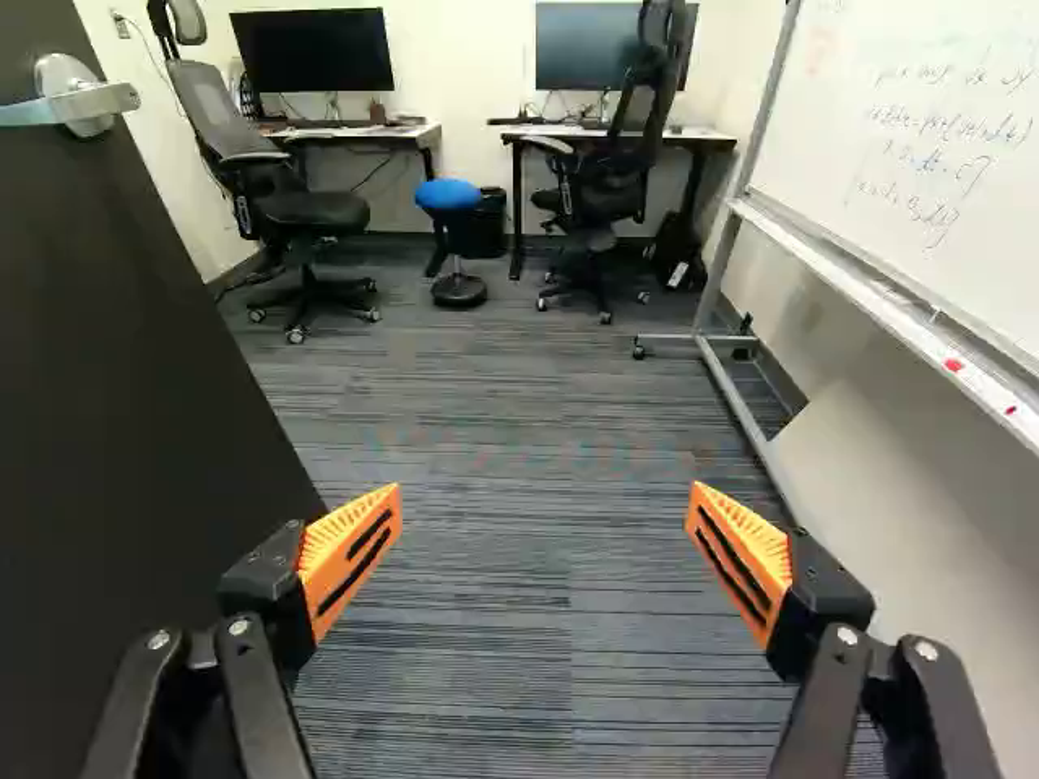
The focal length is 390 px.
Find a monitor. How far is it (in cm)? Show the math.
Pixel: (333, 49)
Edges: (241, 51), (389, 49)
Size in the image = √((389 - 241)² + (51 - 49)²) = 148 px
Actual size ≈ 80.6 cm
Distance = focal length · actual size / size in the image = 390 · 80.6 / 148 = 212.4 cm
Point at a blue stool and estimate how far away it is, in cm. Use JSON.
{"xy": [448, 202], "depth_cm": 179.7}
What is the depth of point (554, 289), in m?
2.179
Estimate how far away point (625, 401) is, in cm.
157.5
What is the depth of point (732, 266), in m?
2.052
